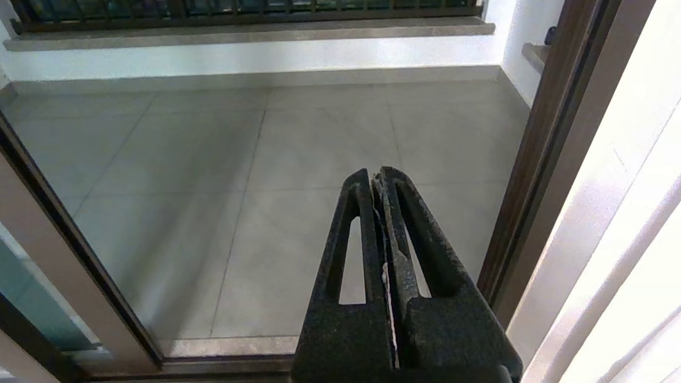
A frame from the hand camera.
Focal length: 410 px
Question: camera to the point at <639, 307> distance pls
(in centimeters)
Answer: Approximately 52.1cm

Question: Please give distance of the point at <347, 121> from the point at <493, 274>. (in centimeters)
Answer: Approximately 90.9cm

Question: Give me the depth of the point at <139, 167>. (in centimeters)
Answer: Approximately 146.8cm

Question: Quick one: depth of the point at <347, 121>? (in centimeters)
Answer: Approximately 157.3cm

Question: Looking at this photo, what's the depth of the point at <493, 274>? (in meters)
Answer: Approximately 0.835m

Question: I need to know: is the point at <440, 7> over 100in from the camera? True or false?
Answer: False

